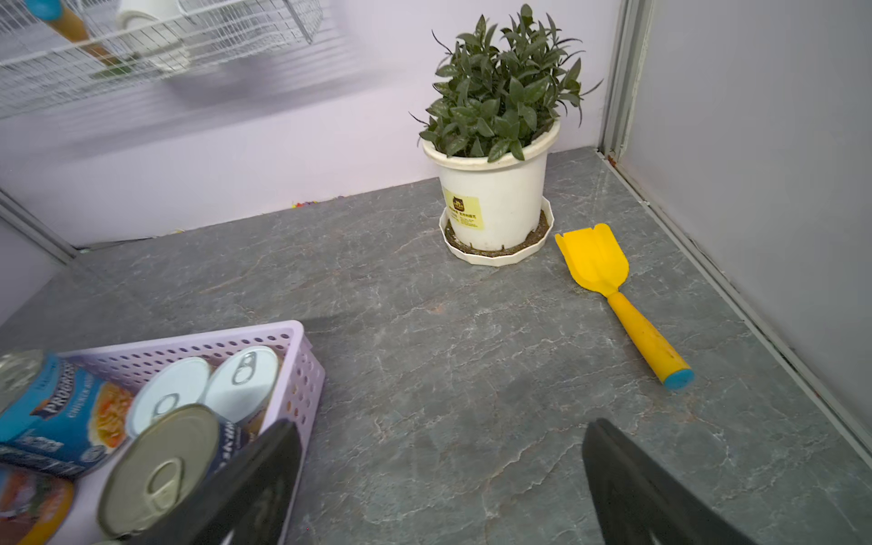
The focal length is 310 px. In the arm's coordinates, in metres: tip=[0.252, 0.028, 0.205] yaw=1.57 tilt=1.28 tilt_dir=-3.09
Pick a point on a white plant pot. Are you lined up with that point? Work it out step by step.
White plant pot: pixel (495, 198)
Spot straight below the gripper: (479, 543)
Offset right in the image ≈ 0.051 m
Offset up in the image ≈ 0.283 m
Image right, in the arm's axes = (cos(yaw), sin(yaw)) = (cos(1.57), sin(1.57)) = (0.001, 1.000)
Image up, in the arm's axes = (-sin(yaw), cos(yaw)) = (-1.000, 0.001)
Move = offset right · image right + offset up · image up = 0.051 · (0.001, 1.000) + 0.283 · (-1.000, 0.001) = (-0.283, 0.051) m
Target = tip + move = (0.252, 0.028) + (-0.283, 0.051) = (-0.031, 0.079) m
Distance to move = √((-0.283)² + 0.051²) = 0.288 m
Lined up (within 0.02 m)? 0.288 ≥ 0.02, so no
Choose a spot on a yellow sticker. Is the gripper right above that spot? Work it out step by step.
Yellow sticker: pixel (464, 214)
Spot straight below the gripper: (479, 543)
Offset right in the image ≈ 0.013 m, ignoring height (the point only appears left of the landing spot because of the viewpoint)
Offset up in the image ≈ 0.295 m
Image right, in the arm's axes = (cos(yaw), sin(yaw)) = (cos(1.57), sin(1.57)) = (0.001, 1.000)
Image up, in the arm's axes = (-sin(yaw), cos(yaw)) = (-1.000, 0.001)
Move = offset right · image right + offset up · image up = 0.013 · (0.001, 1.000) + 0.295 · (-1.000, 0.001) = (-0.295, 0.013) m
Target = tip + move = (0.252, 0.028) + (-0.295, 0.013) = (-0.043, 0.041) m
Distance to move = √((-0.295)² + 0.013²) = 0.295 m
Lined up (within 0.02 m)? 0.295 ≥ 0.02, so no
